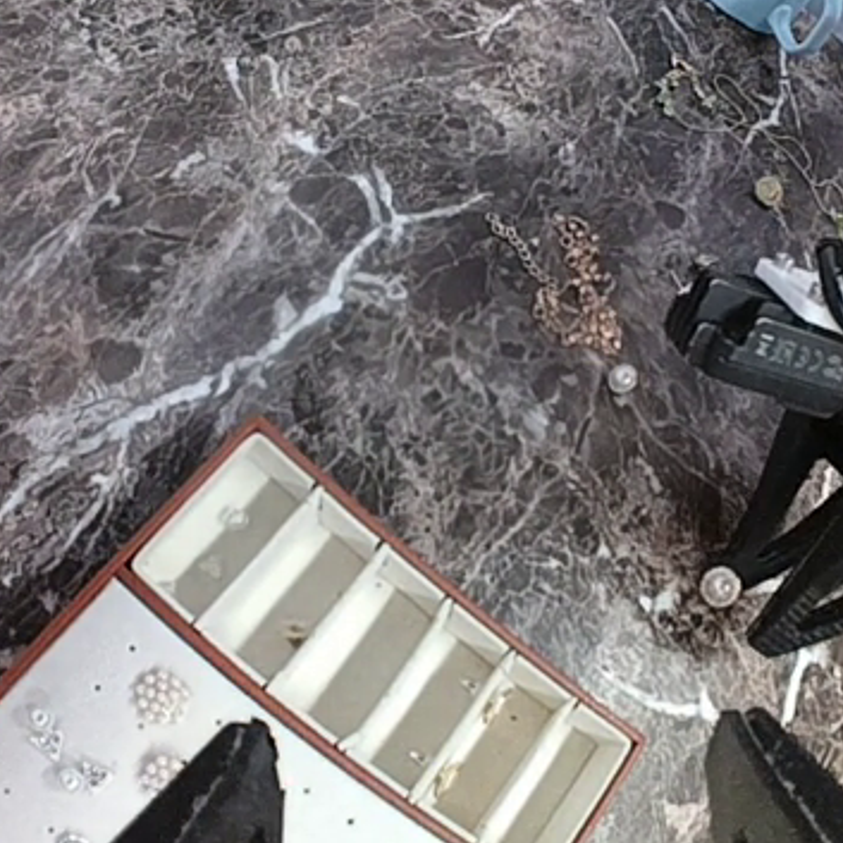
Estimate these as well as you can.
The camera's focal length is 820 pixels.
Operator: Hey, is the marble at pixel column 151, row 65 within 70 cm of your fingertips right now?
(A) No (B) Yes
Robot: (B)
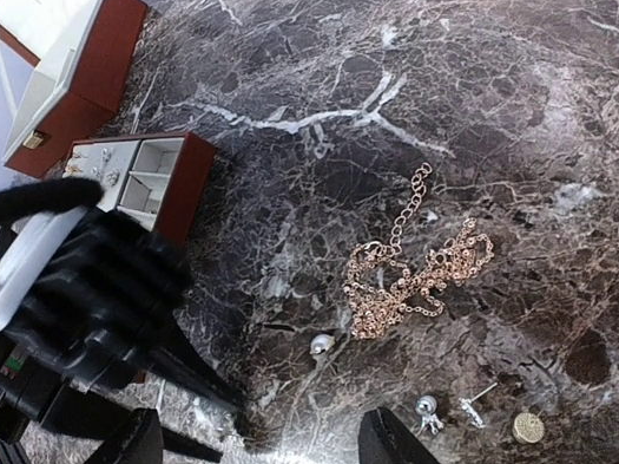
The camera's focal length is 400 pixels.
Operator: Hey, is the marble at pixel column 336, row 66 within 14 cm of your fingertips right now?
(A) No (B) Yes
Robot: (A)
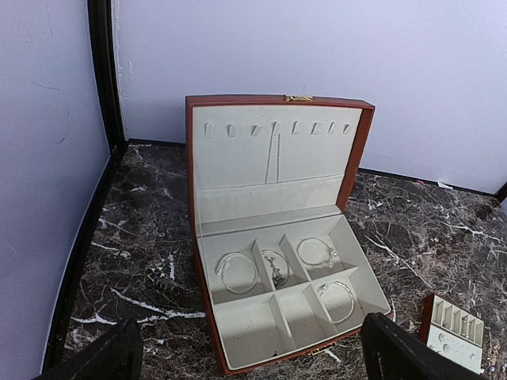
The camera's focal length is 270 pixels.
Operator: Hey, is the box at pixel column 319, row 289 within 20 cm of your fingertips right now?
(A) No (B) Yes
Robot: (A)
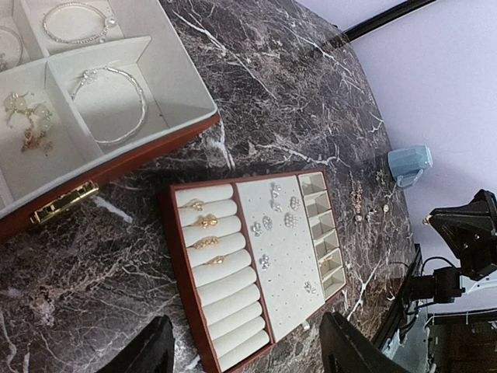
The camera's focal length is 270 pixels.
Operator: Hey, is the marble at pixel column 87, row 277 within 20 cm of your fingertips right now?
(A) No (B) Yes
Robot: (B)
